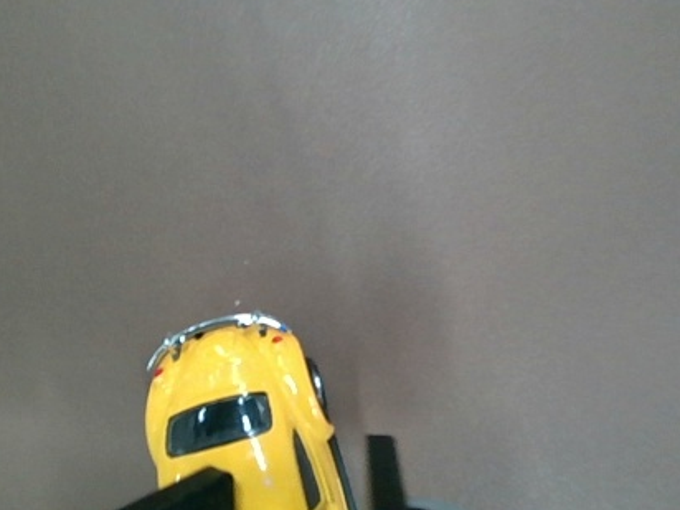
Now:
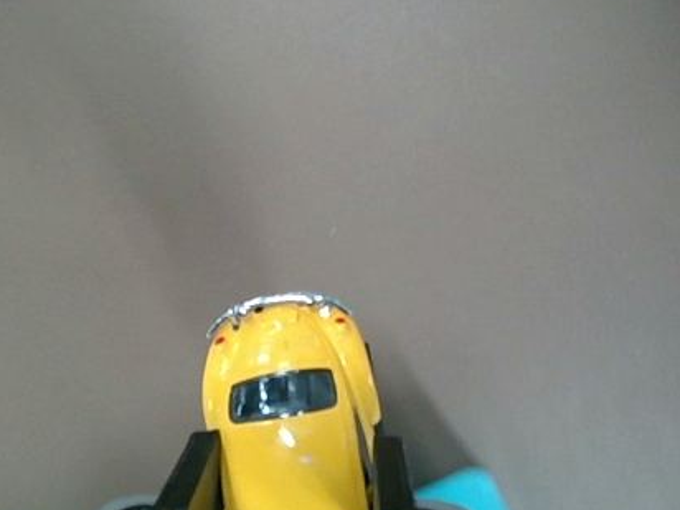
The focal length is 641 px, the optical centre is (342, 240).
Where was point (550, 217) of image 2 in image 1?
[632, 359]
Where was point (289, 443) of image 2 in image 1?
moved
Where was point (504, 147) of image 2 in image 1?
[575, 219]
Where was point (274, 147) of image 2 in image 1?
[179, 129]
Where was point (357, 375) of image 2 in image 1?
moved
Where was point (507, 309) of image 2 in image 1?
[524, 508]
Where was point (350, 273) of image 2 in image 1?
hidden
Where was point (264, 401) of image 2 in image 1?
moved
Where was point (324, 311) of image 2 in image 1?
moved
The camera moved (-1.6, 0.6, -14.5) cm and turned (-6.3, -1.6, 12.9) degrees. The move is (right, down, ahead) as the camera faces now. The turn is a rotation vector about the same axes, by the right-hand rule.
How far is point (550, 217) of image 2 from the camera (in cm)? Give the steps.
Same point in image 1: (632, 359)
Lens distortion: small
Corrected for the turn = (632, 359) rotated by (6.3, 1.6, -12.9) degrees = (663, 219)
Shift in x = 663 - 550 = 113 px
Pixels from centre = 663 - 342 = 321 px
Depth = (focal length · move right - pixels from centre · move ahead) / shift = (641 · (-1.6) - 321 · (-14.5)) / 113 = (-1025.6 - (-4654.5)) / 113 = 3628.9 / 113 = 32.1 cm
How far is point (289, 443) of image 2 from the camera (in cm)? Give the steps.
Same point in image 1: it moved, so can't triangulate
Depth by eye ≈ 14.7 cm
